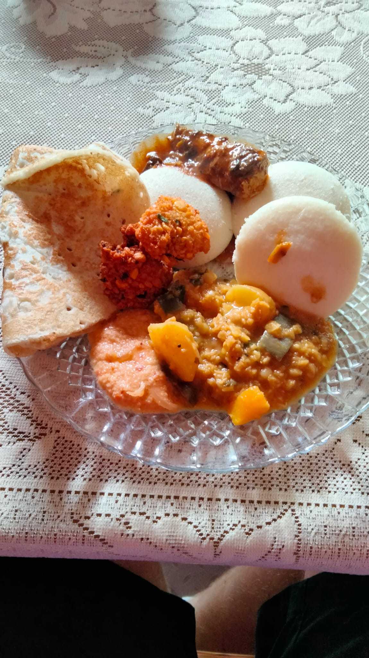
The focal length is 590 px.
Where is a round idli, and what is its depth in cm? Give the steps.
Pixel: (300, 254)
Edges: (241, 230), (358, 278)
Span in pixels = sqrt((358 - 241)^2 + (278 - 230)^2) = 126 px
Physical span: about 7.4 cm
Distance from the camera = focal length * physical span / span in pixels = 590 * 7.4 / 126 = 34.7 cm
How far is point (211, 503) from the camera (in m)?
0.321
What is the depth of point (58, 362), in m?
0.345
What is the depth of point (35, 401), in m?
0.353
